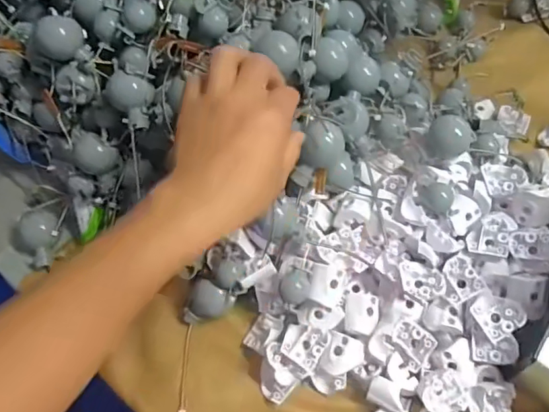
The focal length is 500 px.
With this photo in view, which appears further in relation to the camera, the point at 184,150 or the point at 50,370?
the point at 184,150

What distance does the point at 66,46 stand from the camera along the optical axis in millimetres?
411

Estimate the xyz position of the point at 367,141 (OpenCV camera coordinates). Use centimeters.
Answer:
(7.8, -5.4, 41.6)

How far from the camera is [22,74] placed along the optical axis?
460mm

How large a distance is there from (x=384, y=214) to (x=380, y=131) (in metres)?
0.079

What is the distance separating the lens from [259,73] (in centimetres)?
32.5

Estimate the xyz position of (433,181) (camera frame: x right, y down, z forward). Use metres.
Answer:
(0.130, -0.020, 0.404)

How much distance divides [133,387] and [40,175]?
233mm

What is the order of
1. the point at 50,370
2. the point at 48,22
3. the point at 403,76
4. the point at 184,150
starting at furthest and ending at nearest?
the point at 403,76, the point at 48,22, the point at 184,150, the point at 50,370

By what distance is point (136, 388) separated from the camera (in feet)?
1.366

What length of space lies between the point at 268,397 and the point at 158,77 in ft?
0.908

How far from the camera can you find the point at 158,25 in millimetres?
405

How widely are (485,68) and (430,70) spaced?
6.3 cm

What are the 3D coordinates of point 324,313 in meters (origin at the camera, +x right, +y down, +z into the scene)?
(0.040, 0.085, 0.401)

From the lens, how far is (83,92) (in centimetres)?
43.2

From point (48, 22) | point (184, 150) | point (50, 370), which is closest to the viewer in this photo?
point (50, 370)

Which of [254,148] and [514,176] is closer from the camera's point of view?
[254,148]

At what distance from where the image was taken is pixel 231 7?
424 millimetres

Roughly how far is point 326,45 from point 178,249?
0.745 ft

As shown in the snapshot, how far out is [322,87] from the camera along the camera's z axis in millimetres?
446

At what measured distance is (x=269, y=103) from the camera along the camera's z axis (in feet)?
1.015

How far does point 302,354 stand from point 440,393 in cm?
10.6

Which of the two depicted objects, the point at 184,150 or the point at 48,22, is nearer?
the point at 184,150
